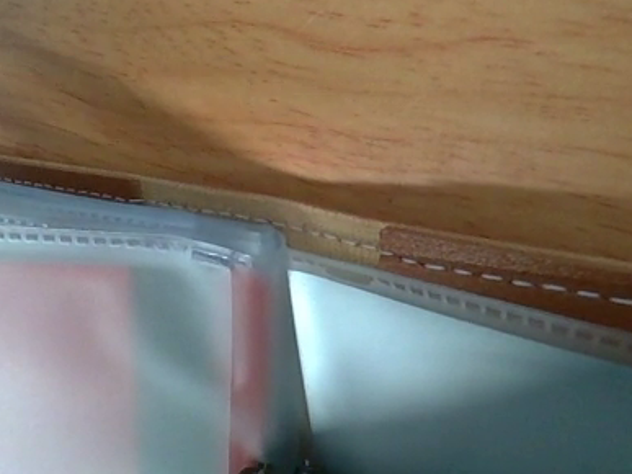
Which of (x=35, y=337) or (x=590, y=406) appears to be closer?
(x=590, y=406)

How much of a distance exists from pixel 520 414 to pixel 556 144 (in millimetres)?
29

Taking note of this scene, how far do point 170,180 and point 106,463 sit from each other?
4.3 centimetres

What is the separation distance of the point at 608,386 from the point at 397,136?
0.115 feet

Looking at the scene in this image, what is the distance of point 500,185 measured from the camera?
0.233ft

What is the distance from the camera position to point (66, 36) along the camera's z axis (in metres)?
0.10

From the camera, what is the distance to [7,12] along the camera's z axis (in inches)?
4.24

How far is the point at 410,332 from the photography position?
75mm

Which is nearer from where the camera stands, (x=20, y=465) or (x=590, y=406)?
(x=590, y=406)

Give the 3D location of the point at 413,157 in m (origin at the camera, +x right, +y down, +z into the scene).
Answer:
(0.011, -0.009, 0.076)

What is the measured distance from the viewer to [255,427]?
8.5cm

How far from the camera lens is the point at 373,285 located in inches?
3.05

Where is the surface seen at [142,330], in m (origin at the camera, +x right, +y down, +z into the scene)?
(-0.024, 0.013, 0.086)

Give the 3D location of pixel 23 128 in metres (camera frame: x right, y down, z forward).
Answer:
(-0.052, -0.019, 0.112)

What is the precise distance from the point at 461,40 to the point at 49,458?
3.18 inches

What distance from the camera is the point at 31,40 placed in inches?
4.18

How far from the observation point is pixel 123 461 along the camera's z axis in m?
0.09

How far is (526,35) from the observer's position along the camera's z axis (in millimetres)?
67

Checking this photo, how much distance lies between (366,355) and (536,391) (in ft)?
0.07
